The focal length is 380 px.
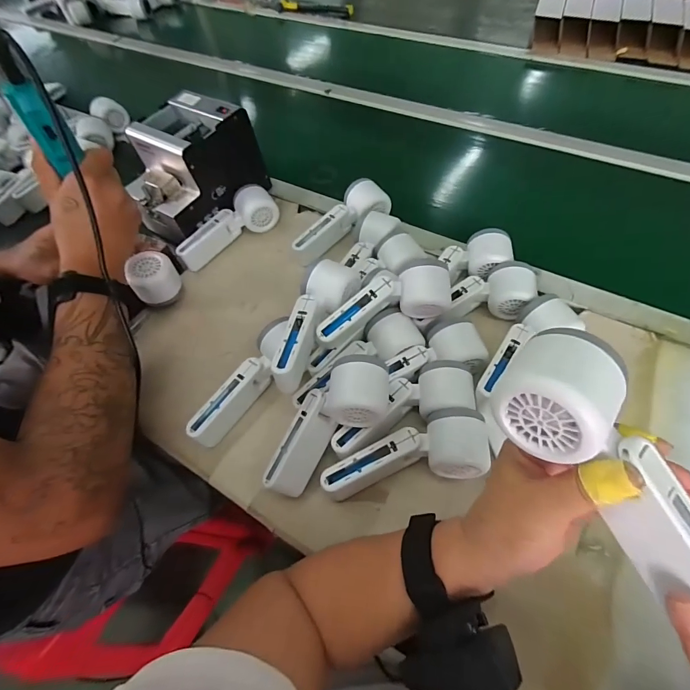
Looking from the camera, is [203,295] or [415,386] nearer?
[415,386]

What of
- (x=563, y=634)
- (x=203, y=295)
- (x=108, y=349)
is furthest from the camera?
(x=203, y=295)

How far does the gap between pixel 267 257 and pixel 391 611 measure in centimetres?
47.7

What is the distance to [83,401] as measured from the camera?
352 mm

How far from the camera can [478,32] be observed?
1.92 metres

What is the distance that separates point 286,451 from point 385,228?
0.32m

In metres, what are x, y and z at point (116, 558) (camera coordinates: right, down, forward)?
(-0.294, 0.274, 0.528)

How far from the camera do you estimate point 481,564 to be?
23.7 centimetres

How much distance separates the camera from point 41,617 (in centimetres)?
49.1

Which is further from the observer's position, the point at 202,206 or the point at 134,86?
the point at 134,86

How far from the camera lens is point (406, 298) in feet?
1.37

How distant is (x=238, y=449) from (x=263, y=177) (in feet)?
1.41

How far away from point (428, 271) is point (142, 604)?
3.160 feet

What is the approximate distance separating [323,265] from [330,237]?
0.14 meters

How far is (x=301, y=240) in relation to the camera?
0.53 metres

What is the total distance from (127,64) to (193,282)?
0.99 metres

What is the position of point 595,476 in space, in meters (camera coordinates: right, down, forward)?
(0.132, 0.068, 0.194)

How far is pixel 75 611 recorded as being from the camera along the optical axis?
51.8cm

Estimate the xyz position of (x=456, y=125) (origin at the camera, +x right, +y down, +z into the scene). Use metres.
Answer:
(0.225, -0.439, 0.716)

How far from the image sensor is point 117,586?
55.1 cm

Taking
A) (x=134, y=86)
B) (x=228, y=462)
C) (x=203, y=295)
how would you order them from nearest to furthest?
(x=228, y=462) → (x=203, y=295) → (x=134, y=86)

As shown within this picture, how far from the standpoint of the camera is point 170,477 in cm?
55.6

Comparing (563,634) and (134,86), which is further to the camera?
(134,86)
